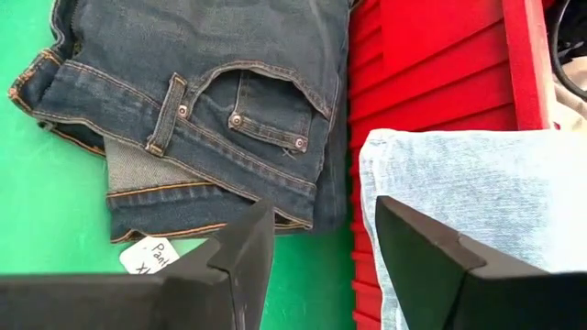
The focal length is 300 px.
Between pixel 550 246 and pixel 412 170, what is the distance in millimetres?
87

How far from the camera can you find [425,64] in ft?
0.886

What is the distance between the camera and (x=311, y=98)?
0.919ft

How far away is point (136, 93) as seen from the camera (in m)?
0.206

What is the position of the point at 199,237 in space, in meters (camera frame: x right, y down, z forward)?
(-0.075, 0.058, 0.238)

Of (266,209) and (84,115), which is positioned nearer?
(266,209)

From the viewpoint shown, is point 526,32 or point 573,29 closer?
point 526,32

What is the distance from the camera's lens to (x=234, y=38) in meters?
0.258

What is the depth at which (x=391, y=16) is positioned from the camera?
0.315 m

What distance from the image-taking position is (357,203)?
348 millimetres

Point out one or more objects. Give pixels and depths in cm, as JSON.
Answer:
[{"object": "hanging light blue jeans", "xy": [477, 192], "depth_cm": 18.6}]

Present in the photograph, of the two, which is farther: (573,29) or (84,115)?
(573,29)

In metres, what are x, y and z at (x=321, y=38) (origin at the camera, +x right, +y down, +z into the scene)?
(0.029, -0.128, 0.298)

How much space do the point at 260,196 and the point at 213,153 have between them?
0.172ft

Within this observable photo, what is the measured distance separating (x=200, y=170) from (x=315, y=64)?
0.149 meters

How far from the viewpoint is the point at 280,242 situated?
313 mm

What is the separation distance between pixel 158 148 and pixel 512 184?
0.750 feet

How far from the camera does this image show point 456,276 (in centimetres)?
6.1
